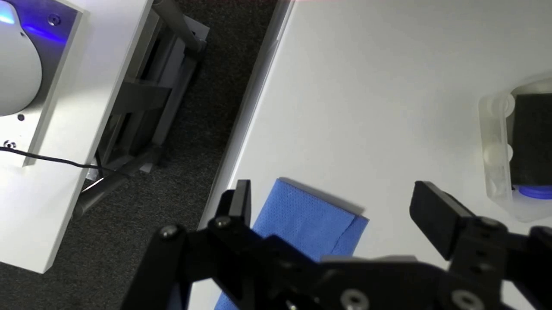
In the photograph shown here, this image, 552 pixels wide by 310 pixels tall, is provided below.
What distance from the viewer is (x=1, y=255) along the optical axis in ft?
1.682

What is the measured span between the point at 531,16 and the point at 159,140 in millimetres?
1017

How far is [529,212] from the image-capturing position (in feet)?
1.372

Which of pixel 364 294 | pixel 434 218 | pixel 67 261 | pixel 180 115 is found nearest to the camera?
pixel 364 294

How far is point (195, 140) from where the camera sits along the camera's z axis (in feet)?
3.742

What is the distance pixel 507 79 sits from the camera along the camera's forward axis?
38.0cm

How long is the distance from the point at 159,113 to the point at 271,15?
0.502 m

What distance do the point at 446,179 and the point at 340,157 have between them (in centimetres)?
14.4

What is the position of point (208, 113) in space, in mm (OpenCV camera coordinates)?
(-244, -157, 1124)

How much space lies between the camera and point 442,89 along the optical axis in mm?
374

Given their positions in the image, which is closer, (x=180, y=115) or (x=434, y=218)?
(x=434, y=218)

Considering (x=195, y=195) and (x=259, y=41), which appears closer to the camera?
(x=259, y=41)

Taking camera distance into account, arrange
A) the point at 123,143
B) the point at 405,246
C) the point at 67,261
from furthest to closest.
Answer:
the point at 67,261
the point at 123,143
the point at 405,246

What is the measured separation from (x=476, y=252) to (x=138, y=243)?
1.292 meters

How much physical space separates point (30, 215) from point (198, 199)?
690 mm

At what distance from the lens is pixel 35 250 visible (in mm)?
517

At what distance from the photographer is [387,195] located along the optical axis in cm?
39.9

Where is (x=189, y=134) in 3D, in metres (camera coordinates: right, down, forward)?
(-0.316, -0.079, 1.136)

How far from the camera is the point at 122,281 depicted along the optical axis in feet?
4.062

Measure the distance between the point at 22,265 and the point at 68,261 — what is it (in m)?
0.813

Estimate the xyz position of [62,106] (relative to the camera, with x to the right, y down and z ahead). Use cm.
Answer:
(-32.6, -7.7, 48.0)

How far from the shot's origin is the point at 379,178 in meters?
0.393

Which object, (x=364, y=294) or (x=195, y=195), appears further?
(x=195, y=195)
